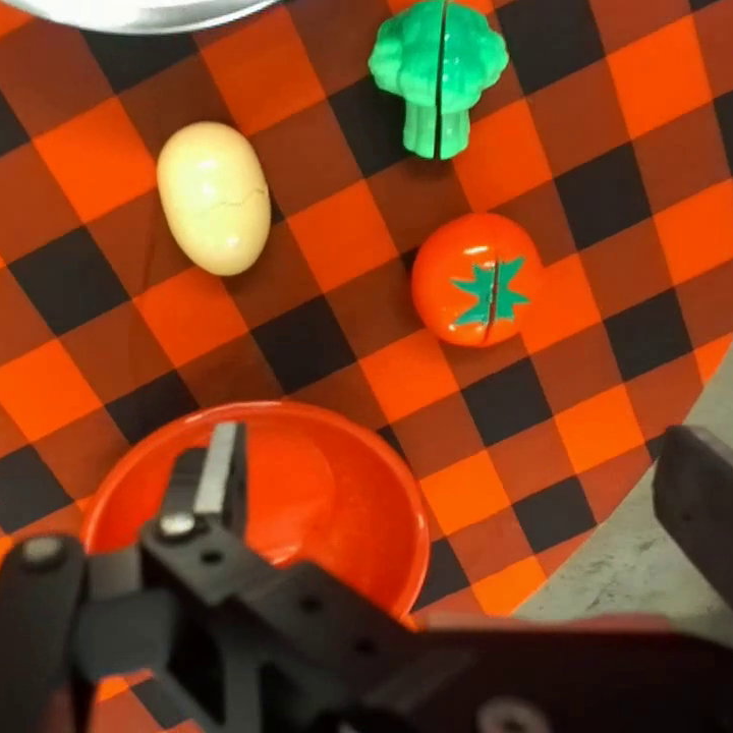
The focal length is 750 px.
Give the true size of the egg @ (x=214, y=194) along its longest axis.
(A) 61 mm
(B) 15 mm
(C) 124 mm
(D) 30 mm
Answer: (A)
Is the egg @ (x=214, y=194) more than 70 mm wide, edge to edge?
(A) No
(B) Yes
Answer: (A)
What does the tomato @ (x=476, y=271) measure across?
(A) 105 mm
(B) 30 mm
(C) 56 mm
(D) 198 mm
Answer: (C)
